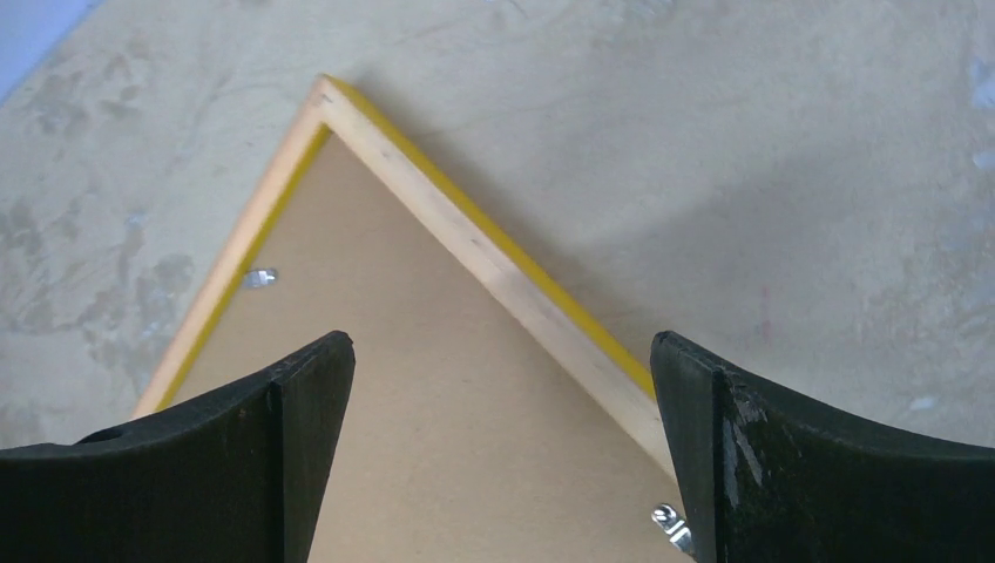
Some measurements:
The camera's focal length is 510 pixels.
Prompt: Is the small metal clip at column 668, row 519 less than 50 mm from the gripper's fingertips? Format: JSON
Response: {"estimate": false}

